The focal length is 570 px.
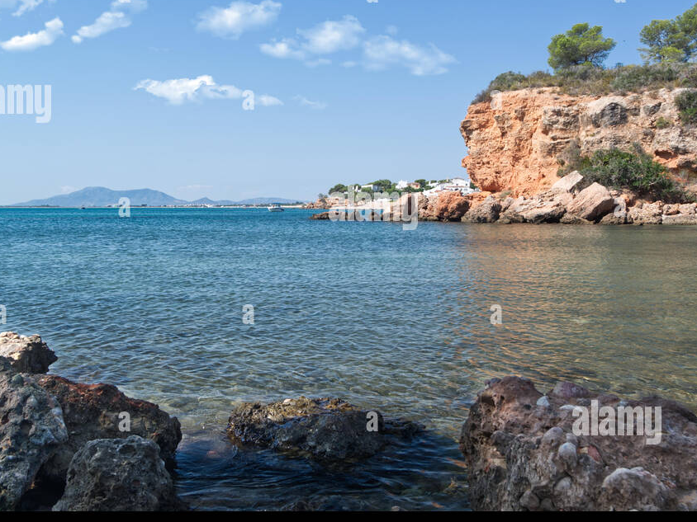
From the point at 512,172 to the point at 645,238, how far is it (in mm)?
28341

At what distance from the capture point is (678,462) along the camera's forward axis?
13.8 ft

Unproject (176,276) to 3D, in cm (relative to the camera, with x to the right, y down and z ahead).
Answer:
(-655, 59, 2198)

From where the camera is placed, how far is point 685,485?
401 centimetres

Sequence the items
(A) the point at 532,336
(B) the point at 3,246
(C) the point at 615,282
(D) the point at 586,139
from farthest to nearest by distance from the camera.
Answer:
1. (D) the point at 586,139
2. (B) the point at 3,246
3. (C) the point at 615,282
4. (A) the point at 532,336

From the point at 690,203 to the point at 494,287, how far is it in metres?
37.5

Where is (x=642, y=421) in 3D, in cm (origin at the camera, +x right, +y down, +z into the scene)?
(251, 137, 475)

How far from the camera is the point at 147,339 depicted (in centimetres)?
1186

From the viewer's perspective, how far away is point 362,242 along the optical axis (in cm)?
3888

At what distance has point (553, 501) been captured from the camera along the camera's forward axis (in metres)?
4.08

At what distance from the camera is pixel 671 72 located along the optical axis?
52329mm

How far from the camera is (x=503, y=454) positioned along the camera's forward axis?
4922 mm

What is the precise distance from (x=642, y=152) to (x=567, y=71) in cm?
1577

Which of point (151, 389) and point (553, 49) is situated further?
point (553, 49)

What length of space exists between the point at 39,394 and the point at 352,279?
15234mm

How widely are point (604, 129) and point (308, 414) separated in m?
52.7

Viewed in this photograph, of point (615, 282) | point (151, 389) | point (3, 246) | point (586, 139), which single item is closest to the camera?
point (151, 389)

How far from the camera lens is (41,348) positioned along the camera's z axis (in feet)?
30.5

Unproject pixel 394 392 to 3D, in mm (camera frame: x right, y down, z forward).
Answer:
(686, 1949, 8396)

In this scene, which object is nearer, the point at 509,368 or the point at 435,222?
the point at 509,368

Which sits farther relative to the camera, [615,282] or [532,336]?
[615,282]

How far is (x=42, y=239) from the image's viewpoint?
4456 cm

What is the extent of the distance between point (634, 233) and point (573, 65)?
3791 centimetres
